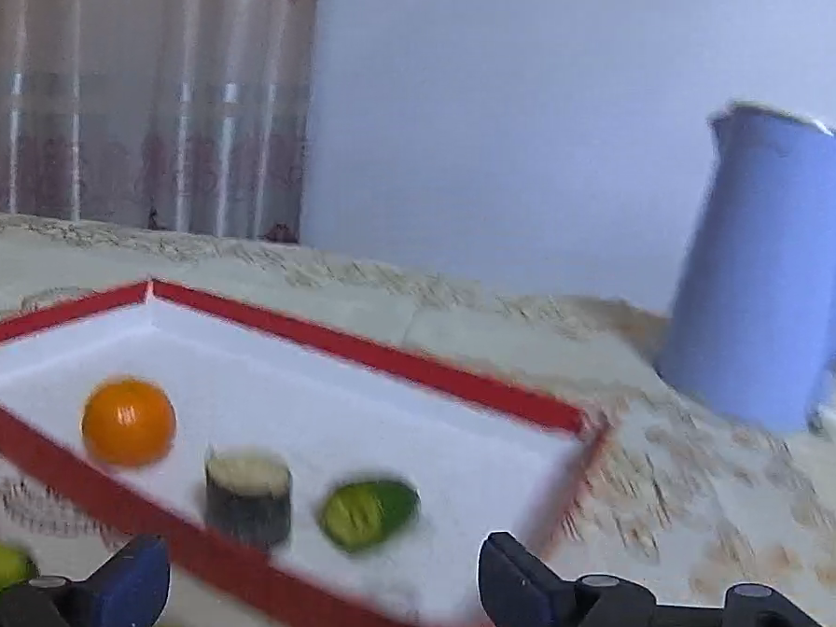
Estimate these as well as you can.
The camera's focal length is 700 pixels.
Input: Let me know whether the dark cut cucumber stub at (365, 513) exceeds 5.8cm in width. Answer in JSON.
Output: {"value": false}
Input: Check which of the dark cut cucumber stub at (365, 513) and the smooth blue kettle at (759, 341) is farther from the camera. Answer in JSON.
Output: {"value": "smooth blue kettle"}
